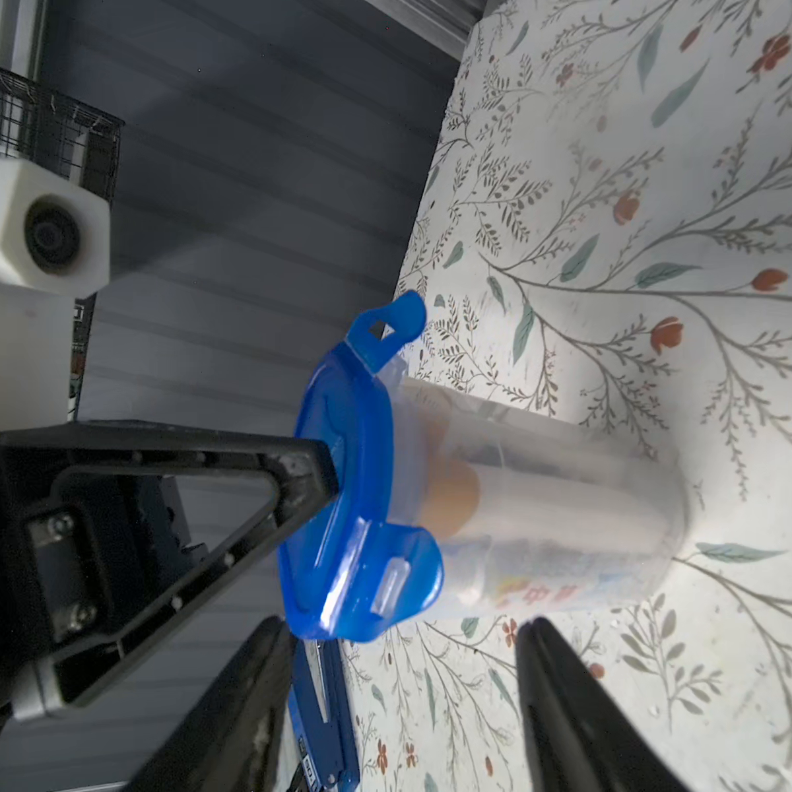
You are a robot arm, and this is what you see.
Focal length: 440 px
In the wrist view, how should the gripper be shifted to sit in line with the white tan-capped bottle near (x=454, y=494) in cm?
1.2 centimeters to the right, 0.8 centimeters up.

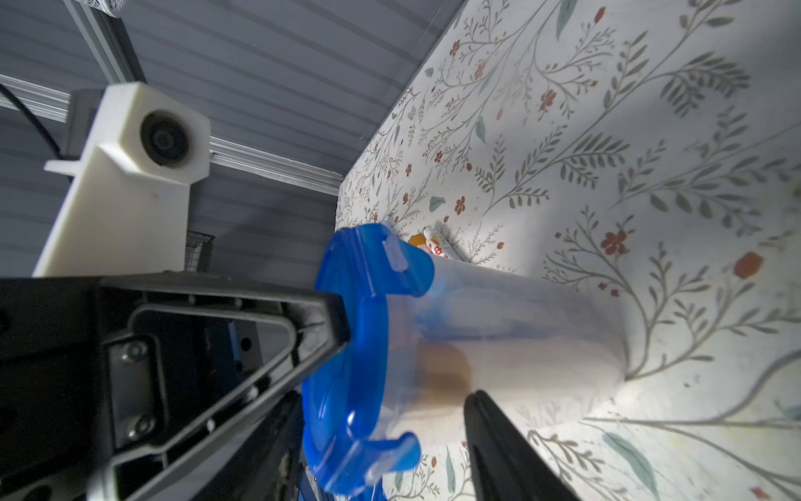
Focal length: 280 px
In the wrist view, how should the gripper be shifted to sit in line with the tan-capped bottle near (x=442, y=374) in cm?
1.7 centimeters to the right, 1.4 centimeters up.

